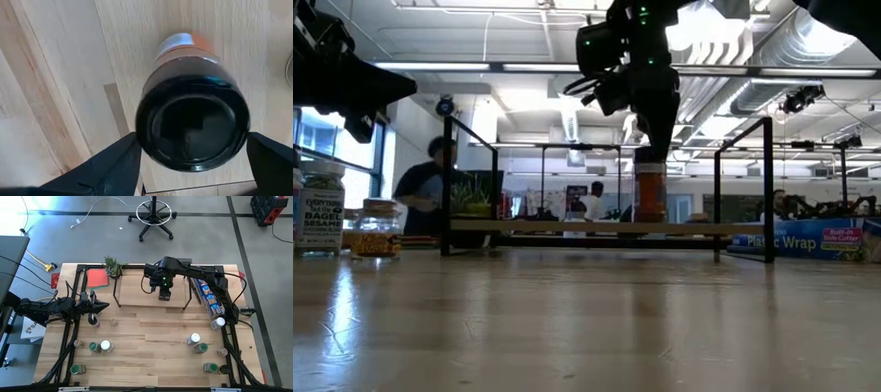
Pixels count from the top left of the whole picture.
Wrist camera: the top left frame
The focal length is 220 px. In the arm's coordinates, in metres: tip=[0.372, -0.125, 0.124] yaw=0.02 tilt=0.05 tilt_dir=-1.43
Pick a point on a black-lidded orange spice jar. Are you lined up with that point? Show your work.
Black-lidded orange spice jar: pixel (192, 116)
Where the gripper would land: (195, 141)
Offset right in the image ~ -0.004 m
Offset up in the image ~ 0.018 m
Image right, in the arm's axes = (cos(yaw), sin(yaw)) = (cos(0.02), sin(0.02)) = (1.000, 0.020)
Image up, in the arm's axes = (-sin(yaw), cos(yaw)) = (-0.020, 1.000)
Move = offset right * image right + offset up * image up = -0.004 * (1.000, 0.020) + 0.018 * (-0.020, 1.000) = (-0.004, 0.018) m
Goal = tip + move = (0.372, -0.125) + (-0.004, 0.018) = (0.368, -0.107) m
Length of the move = sqrt((-0.004)**2 + 0.018**2) = 0.018 m
Lined up (within 0.02 m)? 0.018 < 0.02, so yes
